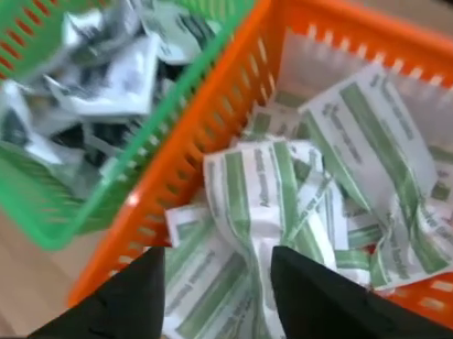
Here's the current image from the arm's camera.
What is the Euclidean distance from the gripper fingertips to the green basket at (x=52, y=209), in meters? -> 0.090 m
